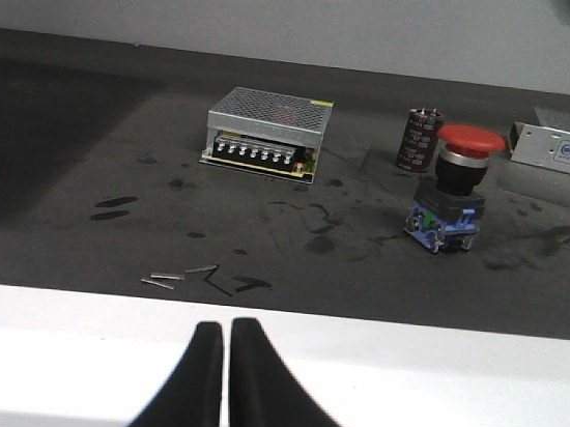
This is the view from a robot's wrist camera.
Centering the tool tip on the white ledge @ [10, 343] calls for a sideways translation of 0.081 m to the left.
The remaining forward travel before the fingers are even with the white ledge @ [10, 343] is 0.068 m.
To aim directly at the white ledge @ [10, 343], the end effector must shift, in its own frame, down.
